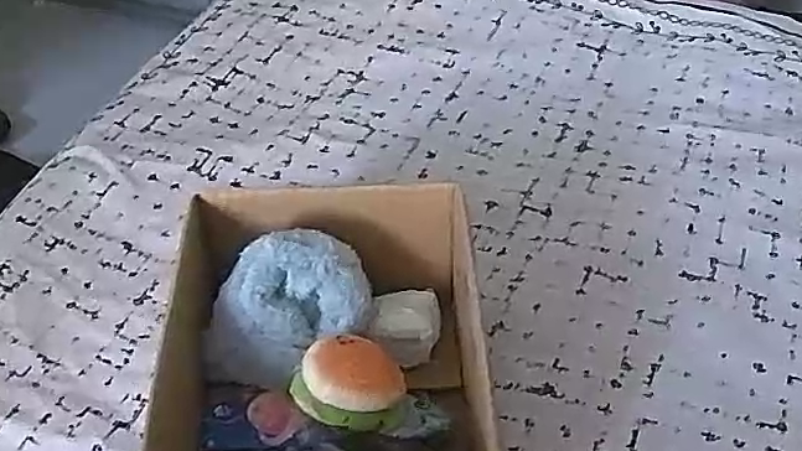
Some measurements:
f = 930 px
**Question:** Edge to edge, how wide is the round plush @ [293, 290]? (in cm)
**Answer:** Roughly 7.6 cm

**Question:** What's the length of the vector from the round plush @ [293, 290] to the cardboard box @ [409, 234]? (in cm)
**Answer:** Roughly 8.0 cm

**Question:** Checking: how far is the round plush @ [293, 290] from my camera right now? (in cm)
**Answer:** Roughly 46.9 cm

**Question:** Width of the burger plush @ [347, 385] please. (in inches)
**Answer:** Roughly 2.0 in

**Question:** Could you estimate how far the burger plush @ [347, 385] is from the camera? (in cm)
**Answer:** Roughly 42.9 cm

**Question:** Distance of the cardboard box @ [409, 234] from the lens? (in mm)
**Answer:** Roughly 517 mm

